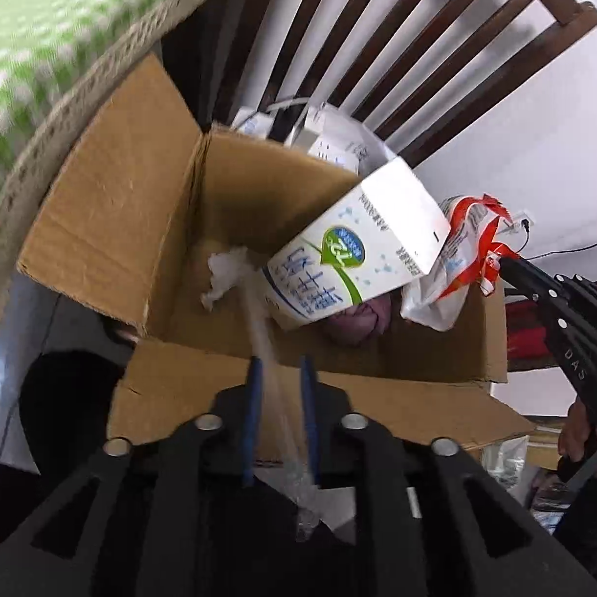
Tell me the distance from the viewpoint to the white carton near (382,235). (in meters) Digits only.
0.178
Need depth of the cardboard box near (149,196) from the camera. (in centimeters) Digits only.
14.6
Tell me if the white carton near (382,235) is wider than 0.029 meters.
Yep
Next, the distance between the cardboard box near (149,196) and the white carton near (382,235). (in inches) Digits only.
5.5
